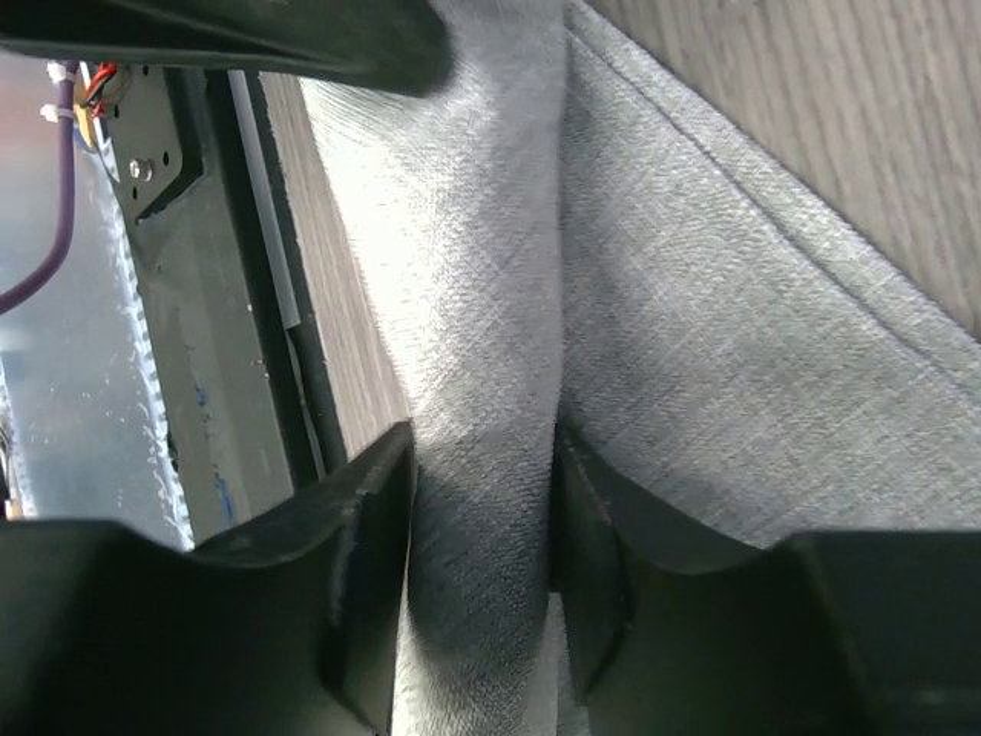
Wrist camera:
the light grey napkin at (757,368) lateral offset from jaws ... 2.2 inches to the right.
